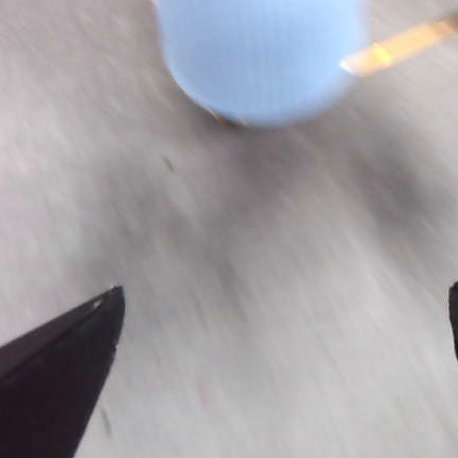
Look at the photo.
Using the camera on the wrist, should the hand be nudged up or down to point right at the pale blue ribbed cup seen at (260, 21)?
Up
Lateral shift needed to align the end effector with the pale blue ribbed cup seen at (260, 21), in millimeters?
Left: 9mm
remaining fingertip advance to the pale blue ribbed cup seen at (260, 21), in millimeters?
56mm
